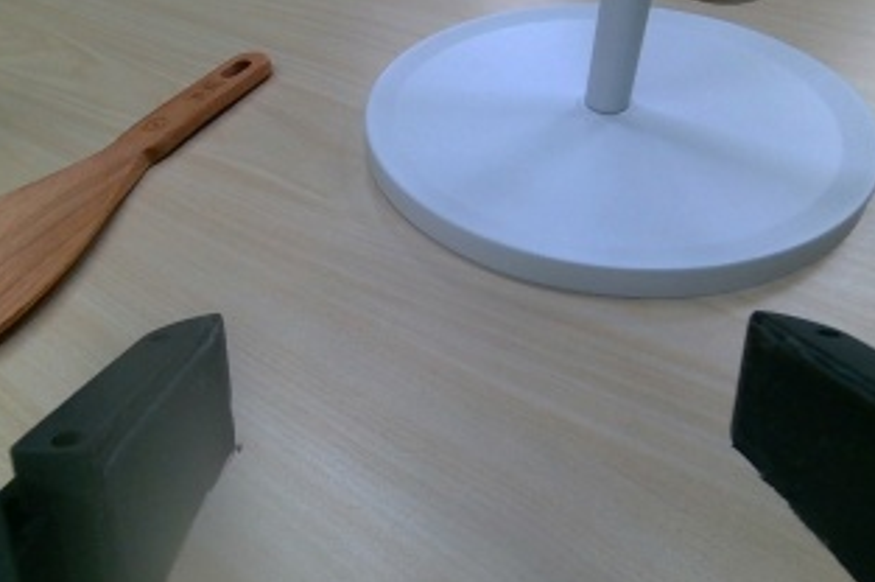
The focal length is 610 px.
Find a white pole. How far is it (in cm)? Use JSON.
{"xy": [602, 102], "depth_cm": 24.8}
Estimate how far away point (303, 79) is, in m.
0.31
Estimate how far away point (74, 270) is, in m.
0.22
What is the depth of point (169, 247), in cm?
22.4
